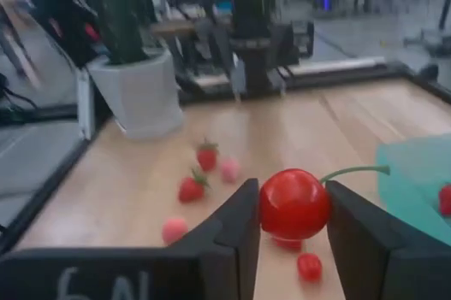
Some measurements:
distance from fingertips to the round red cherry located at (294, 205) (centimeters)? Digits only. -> 1.7
